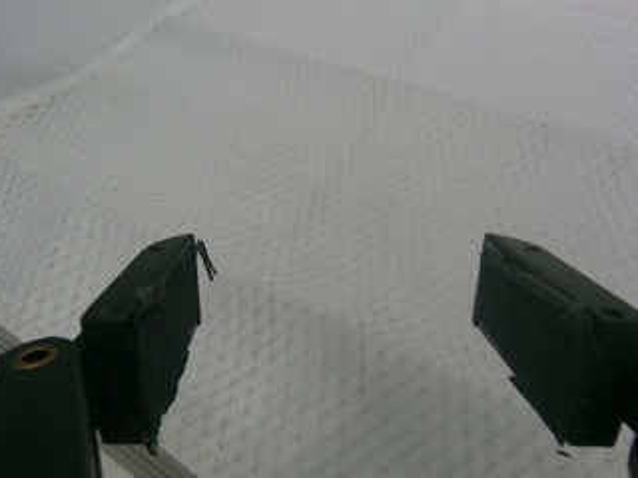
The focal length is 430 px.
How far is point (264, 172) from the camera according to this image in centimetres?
21.9

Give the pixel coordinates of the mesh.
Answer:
(347, 239)

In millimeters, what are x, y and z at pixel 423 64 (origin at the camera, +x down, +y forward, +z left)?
(-110, 276, -66)

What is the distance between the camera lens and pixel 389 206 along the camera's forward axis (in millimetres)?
205

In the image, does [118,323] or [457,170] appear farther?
[457,170]

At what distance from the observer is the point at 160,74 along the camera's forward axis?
10.72 inches

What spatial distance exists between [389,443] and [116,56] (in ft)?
0.949

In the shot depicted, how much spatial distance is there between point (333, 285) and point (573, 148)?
160 millimetres

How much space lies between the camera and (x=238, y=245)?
0.189 m

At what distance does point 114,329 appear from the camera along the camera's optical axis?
68 mm

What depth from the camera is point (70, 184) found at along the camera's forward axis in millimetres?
214

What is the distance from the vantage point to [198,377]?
155mm

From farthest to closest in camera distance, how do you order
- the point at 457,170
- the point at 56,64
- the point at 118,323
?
the point at 56,64
the point at 457,170
the point at 118,323

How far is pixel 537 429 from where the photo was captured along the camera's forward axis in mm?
149

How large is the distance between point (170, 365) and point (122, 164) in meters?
0.173

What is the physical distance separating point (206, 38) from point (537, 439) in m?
0.294

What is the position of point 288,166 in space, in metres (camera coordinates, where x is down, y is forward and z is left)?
(-0.037, 0.221, 0.016)

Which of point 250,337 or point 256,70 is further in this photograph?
point 256,70
